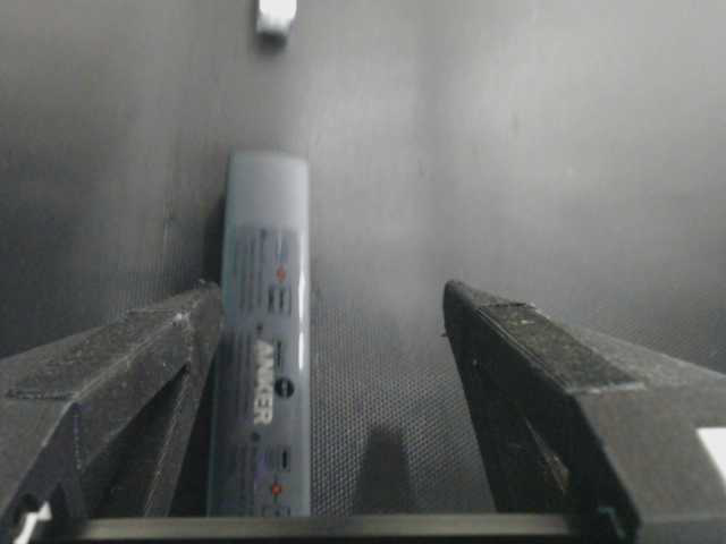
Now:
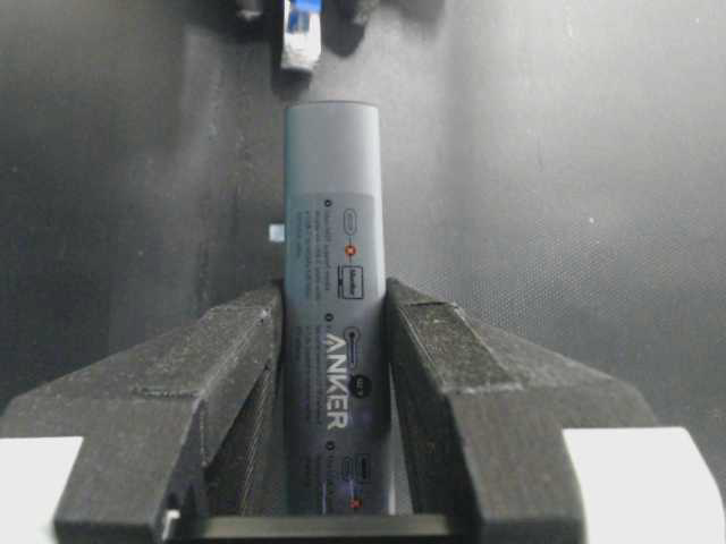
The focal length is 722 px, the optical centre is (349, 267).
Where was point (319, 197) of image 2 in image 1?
moved
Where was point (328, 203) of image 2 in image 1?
moved
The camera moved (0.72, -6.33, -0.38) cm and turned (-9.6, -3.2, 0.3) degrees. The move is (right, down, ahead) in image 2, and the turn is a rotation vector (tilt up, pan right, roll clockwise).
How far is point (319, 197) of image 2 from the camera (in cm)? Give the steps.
Match in image 1: it moved, so can't triangulate
Estimated depth ≈ 14.8 cm
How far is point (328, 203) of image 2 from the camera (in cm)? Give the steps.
Match in image 1: it moved, so can't triangulate
Estimated depth ≈ 14.8 cm
